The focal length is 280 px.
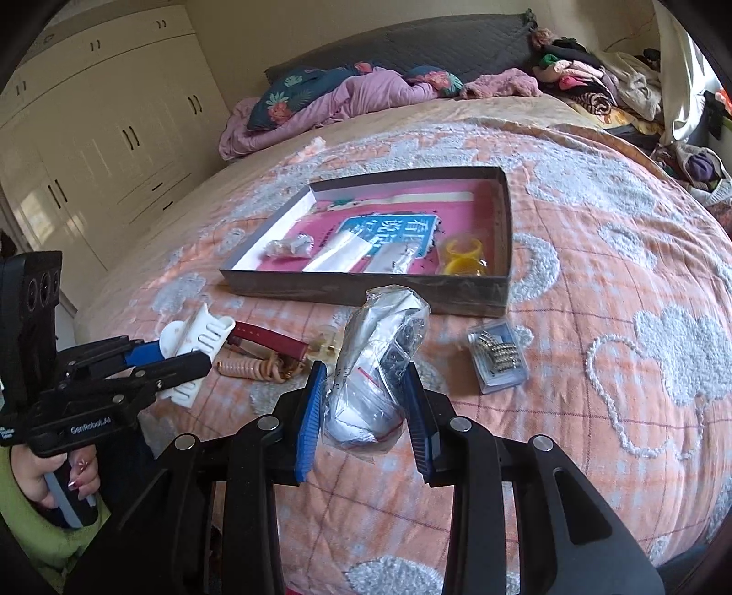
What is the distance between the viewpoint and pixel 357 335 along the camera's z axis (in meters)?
0.114

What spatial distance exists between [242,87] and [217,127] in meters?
0.489

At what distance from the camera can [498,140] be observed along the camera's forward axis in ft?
1.617

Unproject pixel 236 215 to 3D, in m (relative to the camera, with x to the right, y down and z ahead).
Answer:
(-0.282, -0.189, 0.562)

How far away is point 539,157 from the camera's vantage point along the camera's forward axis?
0.389 metres

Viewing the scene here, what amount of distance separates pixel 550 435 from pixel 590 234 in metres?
0.217

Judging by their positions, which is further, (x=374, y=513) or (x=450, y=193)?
(x=450, y=193)

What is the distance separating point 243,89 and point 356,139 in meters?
2.324

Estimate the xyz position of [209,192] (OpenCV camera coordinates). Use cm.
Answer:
(-66.0, -46.1, 101.1)

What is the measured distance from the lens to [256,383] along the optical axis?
22.7 centimetres

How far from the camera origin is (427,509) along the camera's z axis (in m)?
0.125

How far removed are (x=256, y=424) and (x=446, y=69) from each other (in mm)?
2109

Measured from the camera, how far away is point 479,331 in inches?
7.04

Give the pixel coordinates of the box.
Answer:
(365, 284)

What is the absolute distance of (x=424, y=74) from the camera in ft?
3.664

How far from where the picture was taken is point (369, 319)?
117 millimetres

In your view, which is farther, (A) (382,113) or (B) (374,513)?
(A) (382,113)

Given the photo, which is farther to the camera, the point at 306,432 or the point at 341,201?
the point at 341,201
